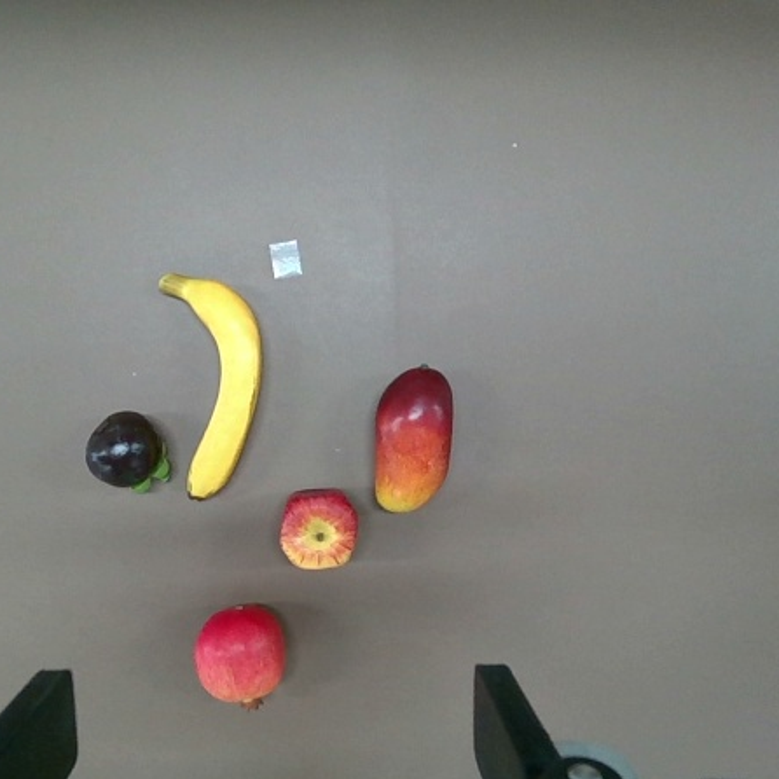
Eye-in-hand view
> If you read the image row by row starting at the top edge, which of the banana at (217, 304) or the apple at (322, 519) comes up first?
the banana
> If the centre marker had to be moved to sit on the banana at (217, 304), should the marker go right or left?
left
